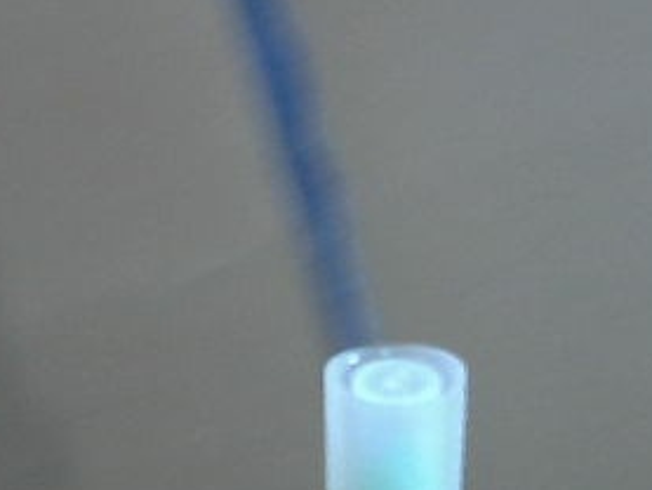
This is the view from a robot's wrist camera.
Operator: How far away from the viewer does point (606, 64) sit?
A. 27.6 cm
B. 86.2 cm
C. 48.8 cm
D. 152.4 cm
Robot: A
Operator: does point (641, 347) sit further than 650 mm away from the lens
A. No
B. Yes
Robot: A
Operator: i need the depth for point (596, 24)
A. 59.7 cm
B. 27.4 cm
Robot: B
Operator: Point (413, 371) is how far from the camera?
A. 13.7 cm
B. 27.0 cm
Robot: A
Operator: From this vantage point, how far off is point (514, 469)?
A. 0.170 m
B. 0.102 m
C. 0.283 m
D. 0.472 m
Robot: C
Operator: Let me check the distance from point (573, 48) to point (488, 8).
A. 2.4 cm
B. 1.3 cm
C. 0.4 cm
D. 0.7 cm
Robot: A
